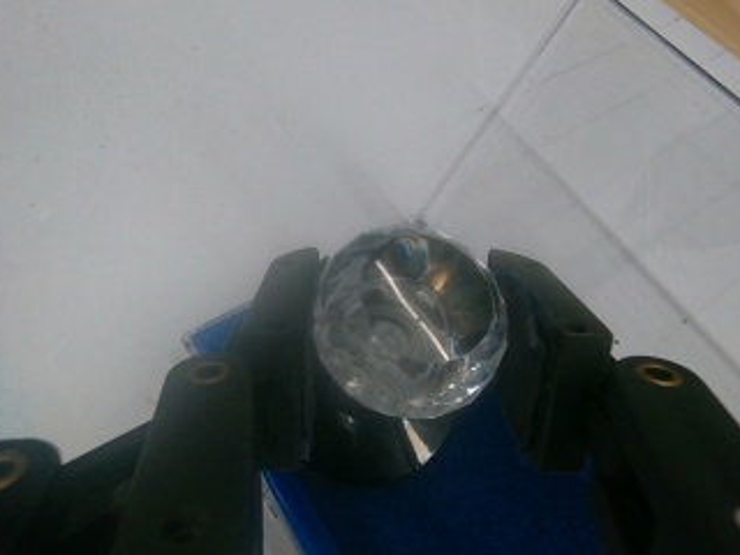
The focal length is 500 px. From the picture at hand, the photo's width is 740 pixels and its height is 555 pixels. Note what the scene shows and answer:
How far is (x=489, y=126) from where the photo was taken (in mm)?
223

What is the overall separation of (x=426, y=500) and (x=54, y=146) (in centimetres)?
18.3

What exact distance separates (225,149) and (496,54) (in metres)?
0.141

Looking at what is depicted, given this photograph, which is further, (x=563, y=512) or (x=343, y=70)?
(x=343, y=70)

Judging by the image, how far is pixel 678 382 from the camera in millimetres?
69

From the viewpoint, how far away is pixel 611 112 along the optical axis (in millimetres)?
237

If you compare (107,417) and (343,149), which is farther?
(343,149)

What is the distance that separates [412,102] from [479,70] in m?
0.042

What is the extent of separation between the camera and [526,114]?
229 mm

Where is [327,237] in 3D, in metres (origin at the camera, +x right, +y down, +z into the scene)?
(-0.016, -0.015, 0.185)

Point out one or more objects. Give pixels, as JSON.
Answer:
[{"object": "crystal stamp", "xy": [410, 317]}]

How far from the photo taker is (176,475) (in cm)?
5.3

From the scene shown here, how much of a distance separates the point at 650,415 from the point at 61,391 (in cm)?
15.4

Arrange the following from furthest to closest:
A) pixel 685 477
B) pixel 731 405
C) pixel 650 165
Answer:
pixel 650 165, pixel 731 405, pixel 685 477

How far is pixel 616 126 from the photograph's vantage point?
0.764 ft

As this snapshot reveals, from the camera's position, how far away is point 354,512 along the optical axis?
5.11 inches

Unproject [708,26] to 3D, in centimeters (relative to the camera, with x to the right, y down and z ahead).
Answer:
(20.7, -15.4, 30.8)

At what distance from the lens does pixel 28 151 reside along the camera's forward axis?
0.186m
